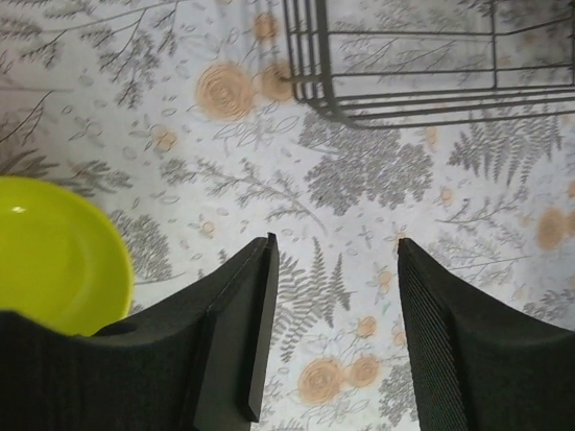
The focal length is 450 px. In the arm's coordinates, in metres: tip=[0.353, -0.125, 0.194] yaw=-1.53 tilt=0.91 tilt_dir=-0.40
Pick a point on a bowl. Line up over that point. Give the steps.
Bowl: pixel (8, 245)
Spot straight below the gripper: (210, 194)
Error right in the picture ~ -0.114 m
Error up in the picture ~ -0.022 m
Picture right, in the arm's axes = (cos(yaw), sin(yaw)) = (cos(-1.53), sin(-1.53)) = (0.041, -0.999)
Picture up, in the arm's axes = (-sin(yaw), cos(yaw)) = (0.999, 0.041)
Move = error right * picture right + error up * picture up = -0.114 * (0.041, -0.999) + (-0.022) * (0.999, 0.041) = (-0.027, 0.113) m
New position = tip + move = (0.353, -0.125) + (-0.027, 0.113) = (0.326, -0.012) m
Distance to move = sqrt((-0.027)**2 + 0.113**2) = 0.116 m
Lined up before the move (within 0.02 m)? 0.116 >= 0.02, so no
